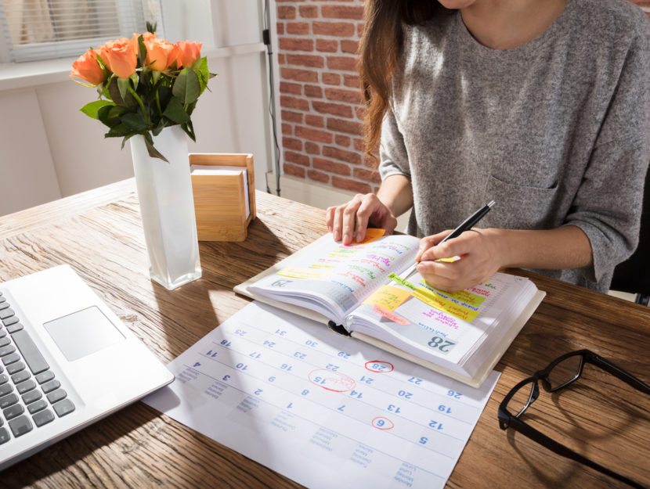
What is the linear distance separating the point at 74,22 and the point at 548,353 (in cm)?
229

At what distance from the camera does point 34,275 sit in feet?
2.55

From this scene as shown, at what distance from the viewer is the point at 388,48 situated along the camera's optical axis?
1.09 meters

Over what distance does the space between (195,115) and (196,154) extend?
1.48 m

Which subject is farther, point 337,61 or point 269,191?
point 269,191

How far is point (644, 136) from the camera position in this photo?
0.83 m

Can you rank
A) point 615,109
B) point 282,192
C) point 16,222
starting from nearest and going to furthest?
1. point 615,109
2. point 16,222
3. point 282,192

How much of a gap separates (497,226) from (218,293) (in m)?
0.60

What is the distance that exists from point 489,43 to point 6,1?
187 centimetres

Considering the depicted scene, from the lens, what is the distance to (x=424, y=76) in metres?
1.09

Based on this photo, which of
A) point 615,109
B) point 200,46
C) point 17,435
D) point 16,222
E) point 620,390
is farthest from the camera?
point 16,222

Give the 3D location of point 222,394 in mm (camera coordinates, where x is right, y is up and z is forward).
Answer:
(-116, -171, 562)

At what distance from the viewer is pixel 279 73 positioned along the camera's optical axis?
8.64 ft

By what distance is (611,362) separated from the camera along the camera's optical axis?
594 millimetres

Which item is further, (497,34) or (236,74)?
(236,74)

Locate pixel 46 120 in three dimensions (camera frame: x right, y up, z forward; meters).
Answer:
(-1.05, 0.47, 1.87)

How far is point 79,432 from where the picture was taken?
0.52 meters

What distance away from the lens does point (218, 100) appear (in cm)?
244

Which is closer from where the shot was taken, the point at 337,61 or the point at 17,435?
the point at 17,435

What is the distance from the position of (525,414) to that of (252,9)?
2.39 m

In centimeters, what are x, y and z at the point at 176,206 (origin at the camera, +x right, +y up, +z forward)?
(-22, 6, 75)

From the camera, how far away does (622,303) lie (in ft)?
2.40

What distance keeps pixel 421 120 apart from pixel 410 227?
0.94 feet
